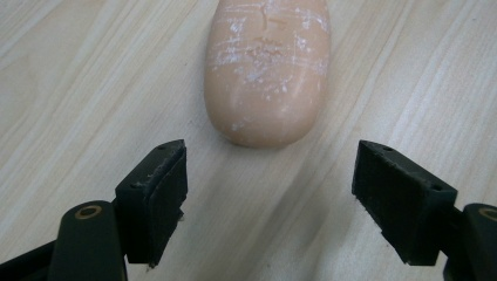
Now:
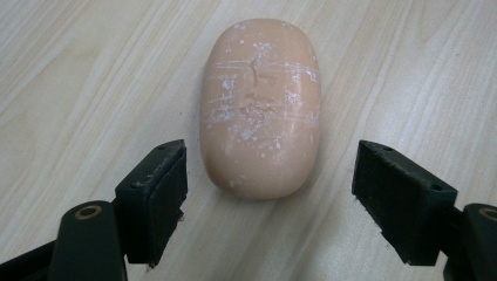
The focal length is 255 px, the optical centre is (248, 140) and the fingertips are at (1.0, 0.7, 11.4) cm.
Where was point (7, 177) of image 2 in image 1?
[6, 118]
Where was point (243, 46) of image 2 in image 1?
out of view
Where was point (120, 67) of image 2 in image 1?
[126, 15]
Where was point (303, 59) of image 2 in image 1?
[314, 6]
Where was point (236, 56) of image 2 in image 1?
[246, 0]
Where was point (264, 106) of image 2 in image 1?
[272, 49]
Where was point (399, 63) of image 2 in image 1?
[412, 25]
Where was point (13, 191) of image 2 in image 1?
[12, 132]
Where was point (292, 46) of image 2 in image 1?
out of view
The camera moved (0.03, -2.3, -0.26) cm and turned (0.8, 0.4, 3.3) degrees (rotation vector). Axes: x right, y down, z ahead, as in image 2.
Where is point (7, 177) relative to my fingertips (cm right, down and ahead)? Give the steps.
In image 1: (6, 118)
Lens distortion: small
Without the rotation = (6, 118) rotated by (-0.8, -0.4, -3.3) degrees = (2, 136)
Disparity in y = 136 - 177 = -41 px
Pixels from centre = 136 - 140 = -4 px
Depth = (focal length * move down - pixels from centre * move ahead) / disparity = (255 * (-2.3) - (-4) * (-0.26)) / (-41) = (-586.5 - 1.04) / (-41) = -587.54 / (-41) = 14.3 cm
Right of the camera = (x - centre x) * depth / focal length = (7 - 248) * 14.3 / 255 = -13.5 cm
Down from the camera = (y - centre y) * depth / focal length = (177 - 140) * 14.3 / 255 = 2.1 cm
From the fingertips = (right, down, depth) - fingertips = (-13.5, 2.1, 14.3) - (1.0, 0.7, 11.4) = (-14.5, 1.4, 2.9) cm
Would closing now pinch that exact spot? no
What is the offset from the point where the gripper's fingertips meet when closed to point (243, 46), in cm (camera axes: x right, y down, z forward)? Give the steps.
In image 1: out of view, so can't triangulate
Depth by eye ≈ 12.1 cm
Right of the camera = (x - centre x) * depth / focal length = (243 - 248) * 12.1 / 255 = -0.2 cm
Down from the camera = (y - centre y) * depth / focal length = (46 - 140) * 12.1 / 255 = -4.5 cm
From the fingertips = (right, down, depth) - fingertips = (-0.2, -4.5, 12.1) - (1.0, 0.7, 11.4) = (-1.2, -5.2, 0.7) cm
Would closing now pinch that exact spot? no
